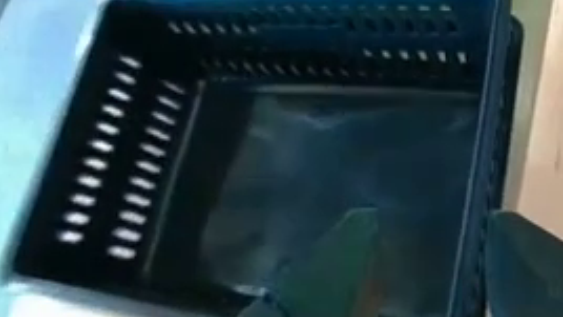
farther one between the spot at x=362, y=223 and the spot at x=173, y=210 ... the spot at x=173, y=210
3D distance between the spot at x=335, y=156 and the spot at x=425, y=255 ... 2.4 inches
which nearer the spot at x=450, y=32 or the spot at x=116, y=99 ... the spot at x=450, y=32
